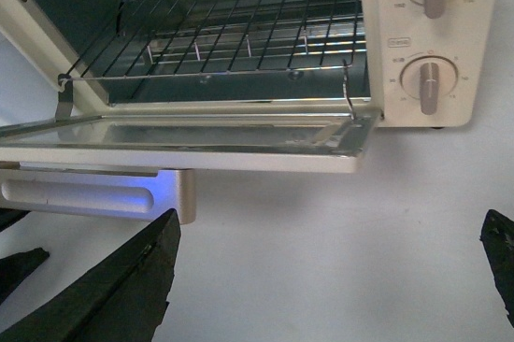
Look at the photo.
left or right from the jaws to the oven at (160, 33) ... Left
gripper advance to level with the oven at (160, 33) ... 35.2 cm
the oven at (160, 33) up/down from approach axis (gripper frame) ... 4.2 cm down
